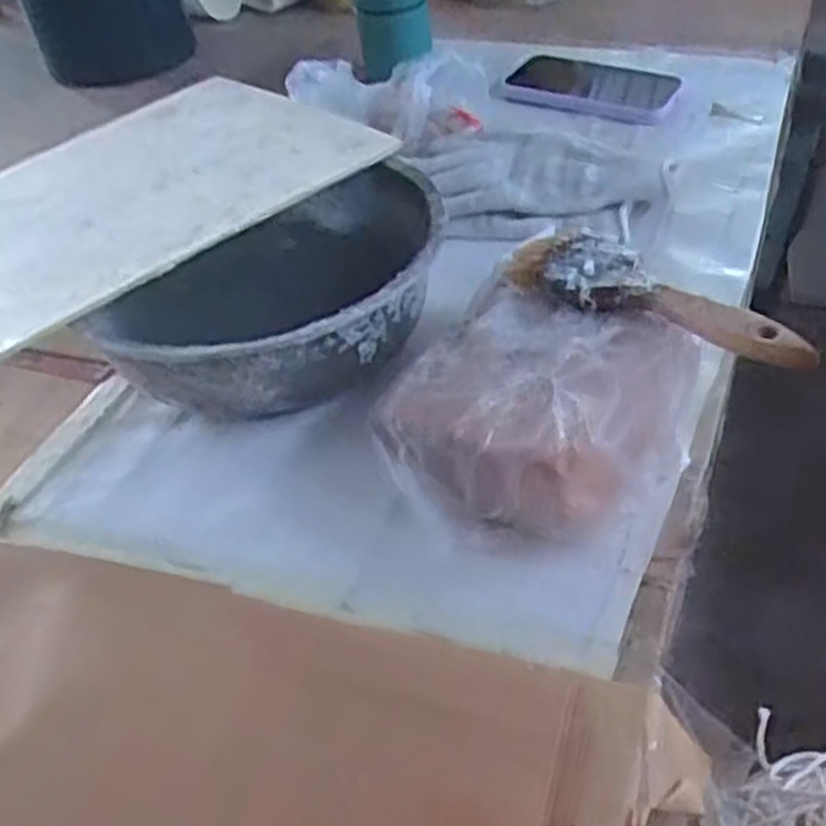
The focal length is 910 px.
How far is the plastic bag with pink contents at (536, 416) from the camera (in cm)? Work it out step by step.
Opposite edges: (373, 416), (687, 416)
Real size across the line of sight ~ 15.7 cm
Size in pixels = 687 - 373 = 314 px
Distance = focal length * real size / size in pixels = 910 * 15.7 / 314 = 45.5 cm
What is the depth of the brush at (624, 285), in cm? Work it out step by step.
Opposite edges: (511, 253), (820, 356)
Real size across the line of sight ~ 16.4 cm
Size in pixels = sqrt((820 - 511)**2 + (356 - 253)**2) = 326 px
Distance = focal length * real size / size in pixels = 910 * 16.4 / 326 = 45.8 cm
